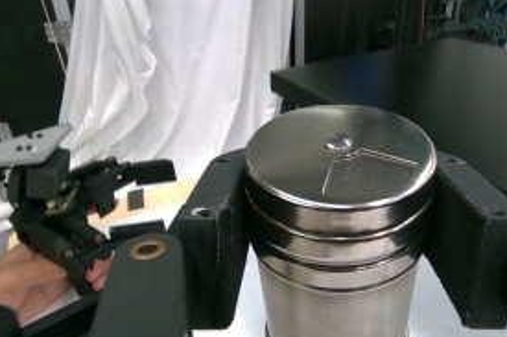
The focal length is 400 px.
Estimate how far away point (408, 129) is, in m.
0.093
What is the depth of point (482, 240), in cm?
7.0
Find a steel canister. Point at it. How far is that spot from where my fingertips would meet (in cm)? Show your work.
Where the fingertips would meet: at (328, 180), depth ≈ 11.2 cm
Steel canister: at (338, 159), depth ≈ 8.3 cm
Forward = object depth - fingertip depth = 8.3 - 11.2 = -2.9 cm
Right of the fingertips ≈ 0.0 cm
Down from the fingertips ≈ -0.6 cm
Distance = √(forward² + right² + down²) = √((-2.9)² + 0.0² + (-0.6)²) = 3.0 cm
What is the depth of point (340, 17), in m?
1.981
